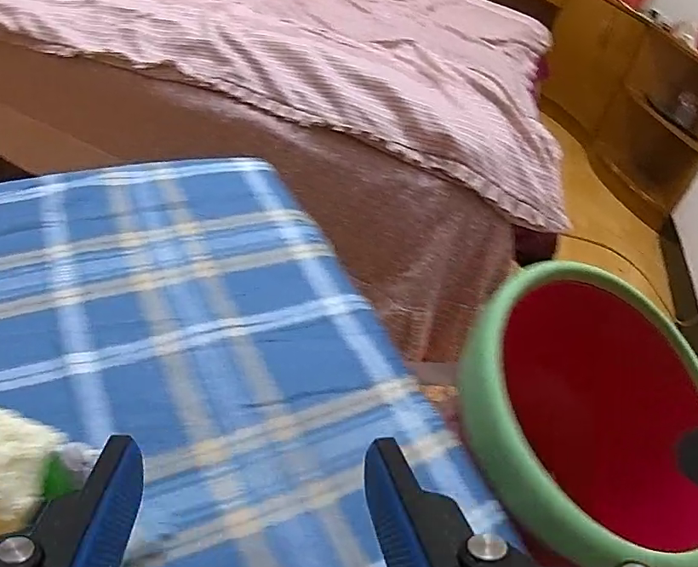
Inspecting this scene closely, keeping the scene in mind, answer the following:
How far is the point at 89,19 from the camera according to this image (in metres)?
0.778

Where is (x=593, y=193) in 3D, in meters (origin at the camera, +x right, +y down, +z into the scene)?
(1.102, -0.404, 2.135)

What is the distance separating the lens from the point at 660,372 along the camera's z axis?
394 millimetres

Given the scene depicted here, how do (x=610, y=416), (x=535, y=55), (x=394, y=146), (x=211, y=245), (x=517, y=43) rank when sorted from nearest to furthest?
(x=211, y=245), (x=610, y=416), (x=394, y=146), (x=517, y=43), (x=535, y=55)

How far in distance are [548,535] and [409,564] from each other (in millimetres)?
201

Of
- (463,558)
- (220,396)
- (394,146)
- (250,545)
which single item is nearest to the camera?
(463,558)

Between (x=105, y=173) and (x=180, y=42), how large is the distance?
0.519 meters

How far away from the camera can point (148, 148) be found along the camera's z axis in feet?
2.590

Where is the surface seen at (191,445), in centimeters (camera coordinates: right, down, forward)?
(-7.1, 7.5, 22.5)

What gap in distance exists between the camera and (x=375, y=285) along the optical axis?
0.775 meters

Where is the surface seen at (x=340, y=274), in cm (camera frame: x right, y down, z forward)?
(-0.5, -0.6, 34.3)

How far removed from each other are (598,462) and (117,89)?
845 millimetres

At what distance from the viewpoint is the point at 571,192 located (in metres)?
2.040

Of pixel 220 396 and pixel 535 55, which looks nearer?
pixel 220 396

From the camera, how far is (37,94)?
0.810 metres

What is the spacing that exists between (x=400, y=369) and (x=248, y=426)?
0.097 metres

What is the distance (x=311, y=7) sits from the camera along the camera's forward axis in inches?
41.18

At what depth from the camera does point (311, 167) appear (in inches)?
28.53

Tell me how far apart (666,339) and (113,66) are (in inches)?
32.93

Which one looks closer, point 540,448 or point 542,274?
point 542,274

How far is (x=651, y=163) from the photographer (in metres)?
2.166

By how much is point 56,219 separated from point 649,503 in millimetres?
519

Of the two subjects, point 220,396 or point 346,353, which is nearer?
point 220,396
